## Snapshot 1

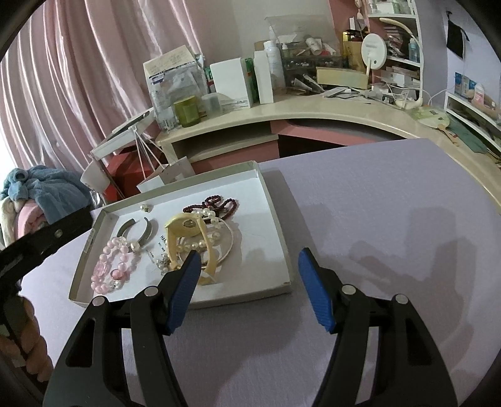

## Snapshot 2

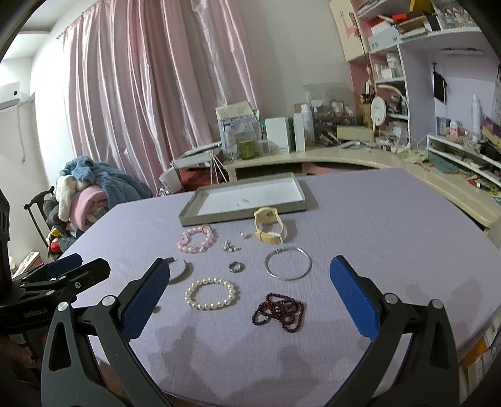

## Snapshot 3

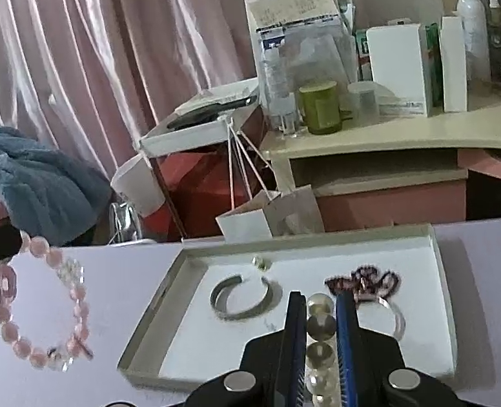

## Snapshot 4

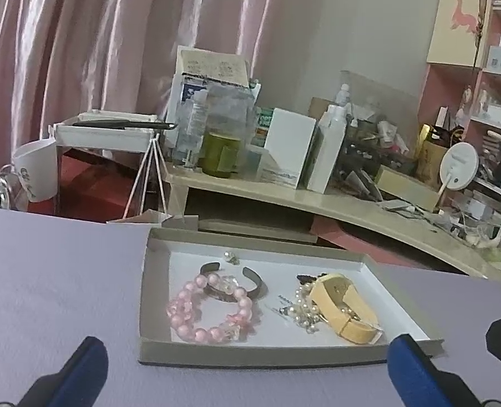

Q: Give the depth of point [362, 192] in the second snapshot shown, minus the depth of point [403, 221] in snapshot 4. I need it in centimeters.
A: -43.3
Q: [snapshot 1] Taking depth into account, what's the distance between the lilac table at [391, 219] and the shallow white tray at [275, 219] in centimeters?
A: 14.2
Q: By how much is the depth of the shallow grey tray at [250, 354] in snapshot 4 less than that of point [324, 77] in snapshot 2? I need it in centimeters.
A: 79.6
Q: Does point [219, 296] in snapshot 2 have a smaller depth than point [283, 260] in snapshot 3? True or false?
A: true
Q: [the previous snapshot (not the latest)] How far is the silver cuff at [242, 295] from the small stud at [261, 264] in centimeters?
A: 4.6
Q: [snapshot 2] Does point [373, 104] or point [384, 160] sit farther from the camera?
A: point [373, 104]
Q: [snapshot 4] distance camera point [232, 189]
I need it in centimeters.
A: 73.9
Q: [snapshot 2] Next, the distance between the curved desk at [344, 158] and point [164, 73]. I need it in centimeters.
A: 124.0
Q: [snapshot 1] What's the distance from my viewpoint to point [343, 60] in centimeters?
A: 66.7
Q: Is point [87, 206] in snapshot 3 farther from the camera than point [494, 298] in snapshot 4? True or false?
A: true
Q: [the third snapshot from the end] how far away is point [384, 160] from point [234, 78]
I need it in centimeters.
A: 100.8
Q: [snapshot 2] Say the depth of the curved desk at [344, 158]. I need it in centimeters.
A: 76.0
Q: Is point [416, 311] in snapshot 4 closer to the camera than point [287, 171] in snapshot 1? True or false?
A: false
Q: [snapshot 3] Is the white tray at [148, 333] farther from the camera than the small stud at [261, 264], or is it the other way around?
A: small stud
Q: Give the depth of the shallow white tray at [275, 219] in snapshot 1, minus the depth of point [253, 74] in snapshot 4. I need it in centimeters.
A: -78.9
